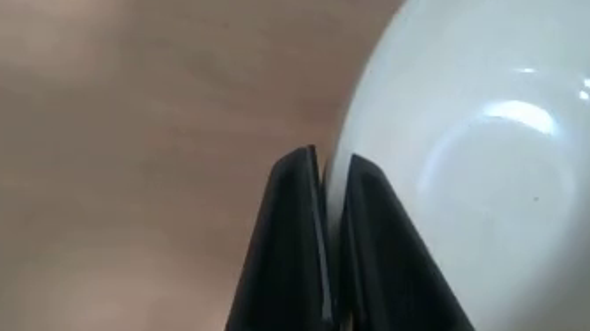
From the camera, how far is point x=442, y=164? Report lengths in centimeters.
15.9 cm

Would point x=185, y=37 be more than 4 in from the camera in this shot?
Yes

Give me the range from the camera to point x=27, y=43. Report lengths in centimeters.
15.4 cm

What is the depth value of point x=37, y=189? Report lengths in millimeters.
142 mm

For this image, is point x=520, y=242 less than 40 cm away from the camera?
Yes

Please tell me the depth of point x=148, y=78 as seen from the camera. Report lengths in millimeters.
163 mm

